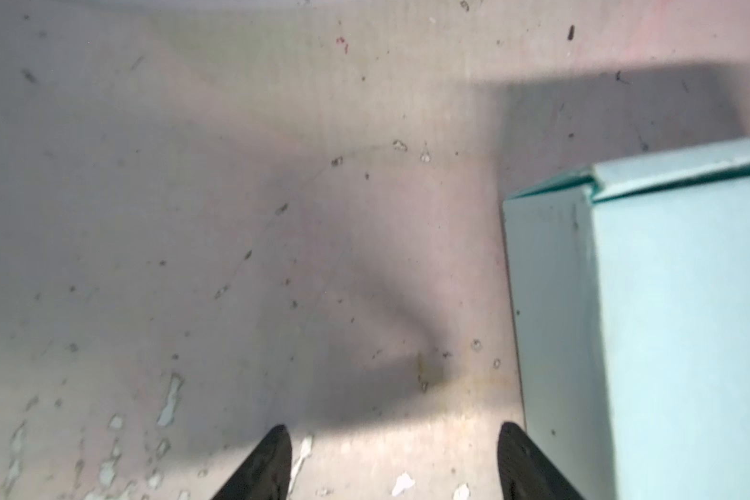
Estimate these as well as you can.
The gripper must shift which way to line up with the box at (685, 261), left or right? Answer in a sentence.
The lateral correction needed for the box at (685, 261) is to the right.
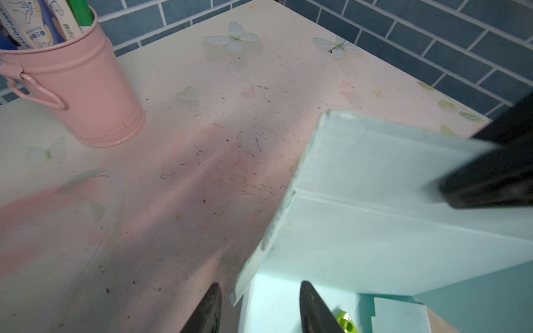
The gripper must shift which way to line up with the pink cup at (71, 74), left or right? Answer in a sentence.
The lateral correction needed for the pink cup at (71, 74) is to the left.
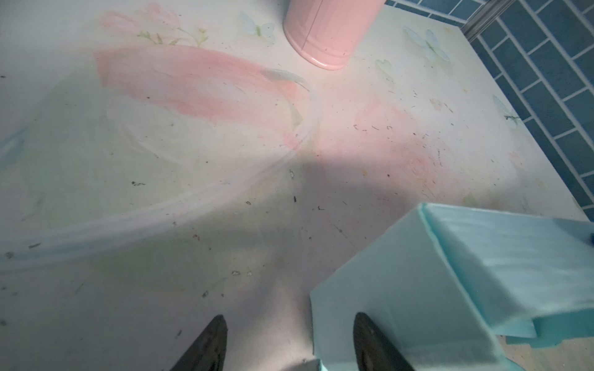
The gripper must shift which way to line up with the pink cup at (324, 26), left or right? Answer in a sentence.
The lateral correction needed for the pink cup at (324, 26) is to the right.
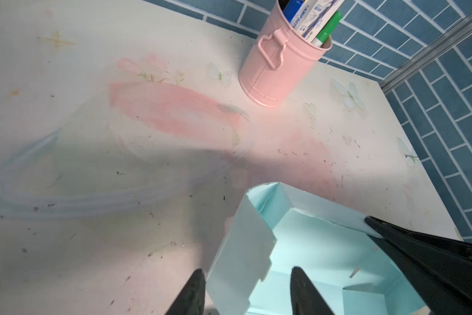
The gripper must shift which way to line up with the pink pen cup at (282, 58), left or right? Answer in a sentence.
The lateral correction needed for the pink pen cup at (282, 58) is to the right.
